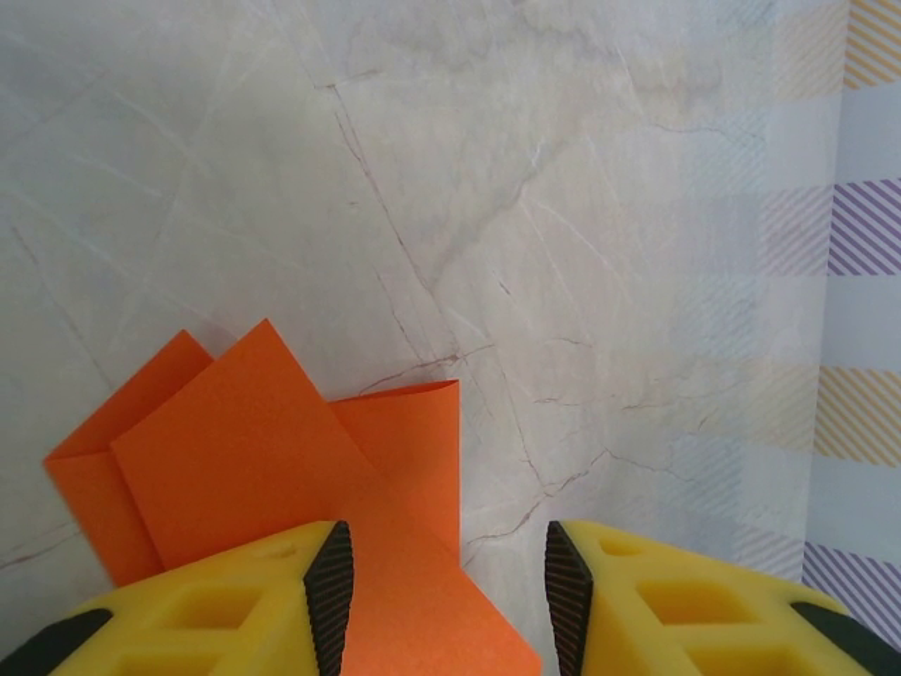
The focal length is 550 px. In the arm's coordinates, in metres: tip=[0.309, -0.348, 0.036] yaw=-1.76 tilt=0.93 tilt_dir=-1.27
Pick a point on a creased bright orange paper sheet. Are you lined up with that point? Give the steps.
Creased bright orange paper sheet: at (245, 457)
Spot straight below the gripper: (384, 526)
Offset right in the image ~ -0.027 m
Offset up in the image ~ 0.018 m
Image right, in the arm's axes = (cos(yaw), sin(yaw)) = (cos(-1.76), sin(-1.76)) = (-0.188, -0.982)
Image up, in the arm's axes = (-sin(yaw), cos(yaw)) = (0.982, -0.188)
Move = offset right * image right + offset up * image up = -0.027 * (-0.188, -0.982) + 0.018 * (0.982, -0.188) = (0.023, 0.023) m
Goal = tip + move = (0.309, -0.348) + (0.023, 0.023) = (0.332, -0.325) m
Length of the move = sqrt(0.023**2 + 0.023**2) = 0.033 m
Lined up (within 0.02 m)? 0.033 >= 0.02, so no
